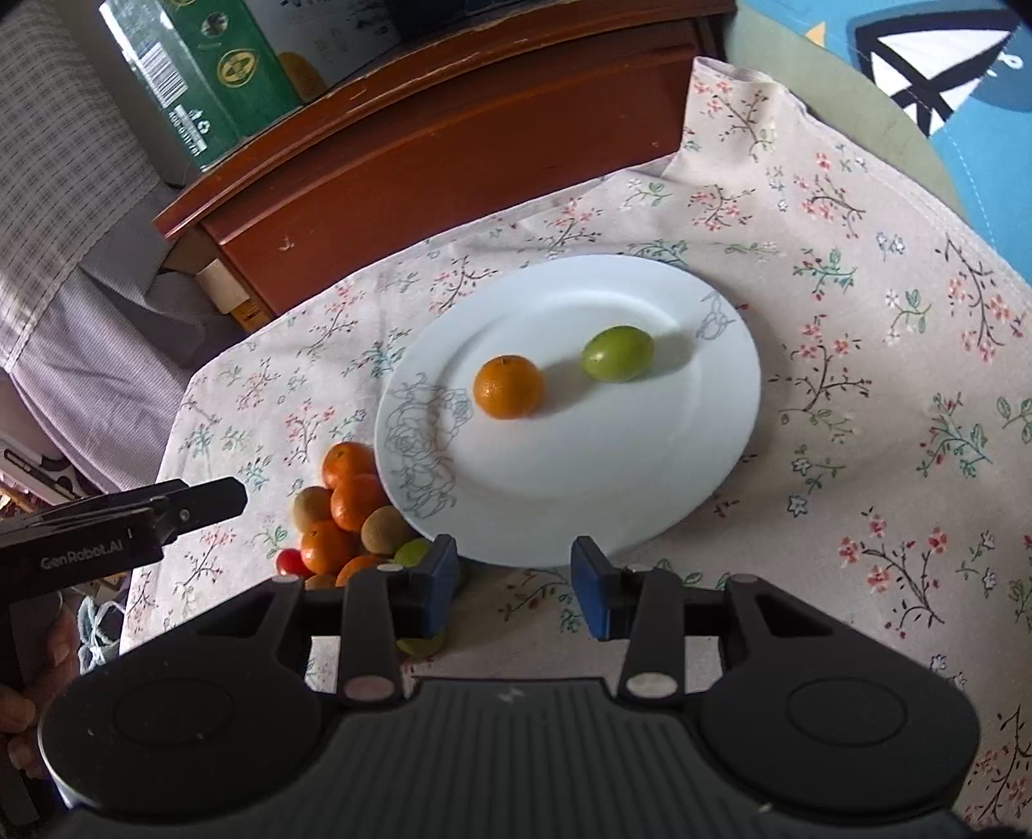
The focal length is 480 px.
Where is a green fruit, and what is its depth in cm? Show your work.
Location: (618, 353)
Opposite edges: (582, 353), (653, 353)
Apparent size = 653 - 582 = 71 px
Physical size ≈ 3.6 cm
Depth = focal length × physical size / apparent size = 480 × 3.6 / 71 = 24.3 cm
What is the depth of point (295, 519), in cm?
25.2
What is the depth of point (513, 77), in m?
0.270
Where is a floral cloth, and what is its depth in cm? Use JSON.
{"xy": [879, 490], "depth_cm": 16.3}
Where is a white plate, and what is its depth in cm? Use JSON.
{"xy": [611, 464], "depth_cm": 21.6}
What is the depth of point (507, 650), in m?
0.191
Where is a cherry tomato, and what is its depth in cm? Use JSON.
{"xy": [288, 560], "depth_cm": 24.0}
